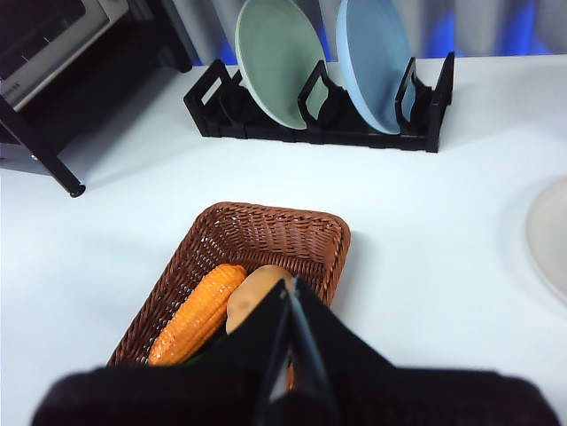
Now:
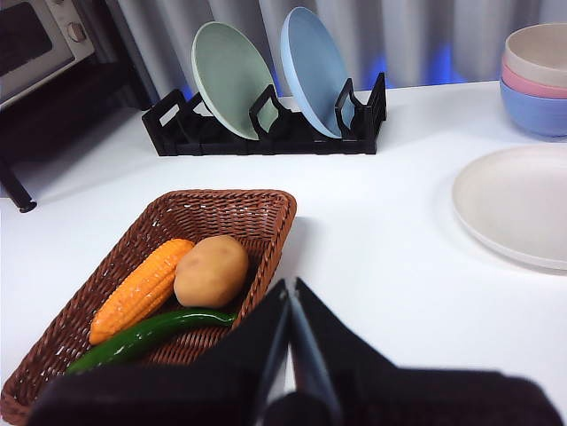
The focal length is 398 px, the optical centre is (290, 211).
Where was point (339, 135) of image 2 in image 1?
[397, 130]
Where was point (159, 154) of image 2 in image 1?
[202, 134]
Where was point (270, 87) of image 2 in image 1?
[320, 63]
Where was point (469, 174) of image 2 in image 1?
[546, 197]
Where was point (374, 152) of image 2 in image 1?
[436, 150]
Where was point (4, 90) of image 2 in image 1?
[42, 68]
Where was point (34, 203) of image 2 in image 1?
[83, 187]
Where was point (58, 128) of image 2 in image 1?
[99, 106]
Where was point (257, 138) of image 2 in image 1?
[305, 126]
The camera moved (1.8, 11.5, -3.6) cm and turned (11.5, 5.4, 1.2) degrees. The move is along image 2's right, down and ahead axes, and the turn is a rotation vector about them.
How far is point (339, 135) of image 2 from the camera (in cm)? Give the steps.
Same point in image 1: (397, 130)
Lens distortion: small
Corrected for the turn = (397, 130) rotated by (-11.5, -5.4, -1.2) degrees = (355, 210)
Shift in y = 210 − 135 = 75 px
Pixels from centre = 210 − 211 = -1 px
Depth = (focal length × move down − pixels from centre × move ahead) / shift = (398 × 11.5 − (-1) × (-3.6)) / 75 = (4577 − 3.6) / 75 = 4573.4 / 75 = 61.0 cm
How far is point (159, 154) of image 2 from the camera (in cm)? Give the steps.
Same point in image 1: (202, 134)
Lens distortion: small
Corrected for the turn = (202, 134) rotated by (-11.5, -5.4, -1.2) degrees = (163, 216)
Shift in y = 216 − 154 = 62 px
Pixels from centre = 216 − 211 = 5 px
Depth = (focal length × move down − pixels from centre × move ahead) / shift = (398 × 11.5 − 5 × (-3.6)) / 62 = (4577 − (-18)) / 62 = 4595 / 62 = 74.1 cm
